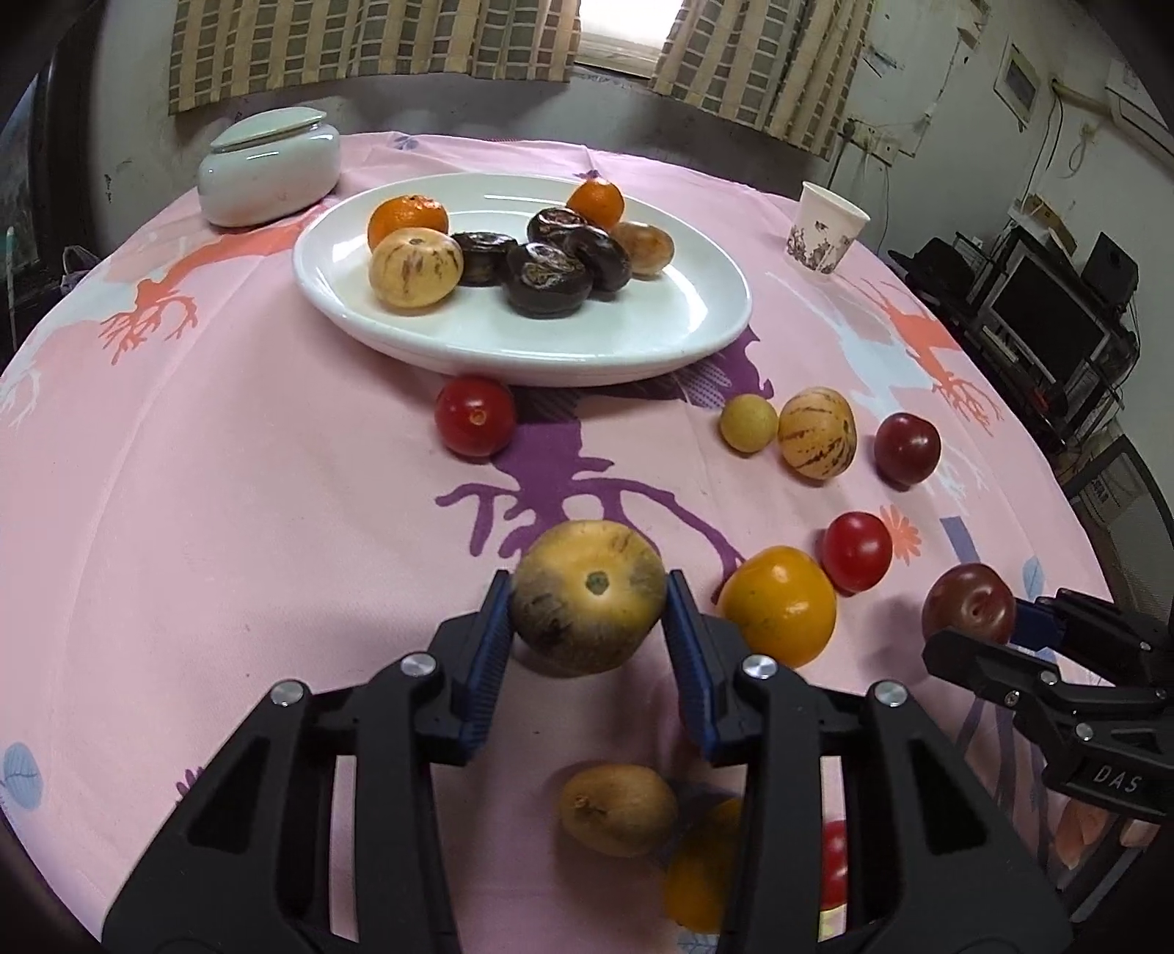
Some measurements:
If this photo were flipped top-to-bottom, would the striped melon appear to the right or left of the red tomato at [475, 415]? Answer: right
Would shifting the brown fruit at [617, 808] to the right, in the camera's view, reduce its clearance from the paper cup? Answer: yes
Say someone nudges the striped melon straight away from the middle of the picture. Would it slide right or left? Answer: right
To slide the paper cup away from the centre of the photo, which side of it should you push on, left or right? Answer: left
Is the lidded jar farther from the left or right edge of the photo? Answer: right
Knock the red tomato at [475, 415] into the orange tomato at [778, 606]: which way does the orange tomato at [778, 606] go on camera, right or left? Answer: right
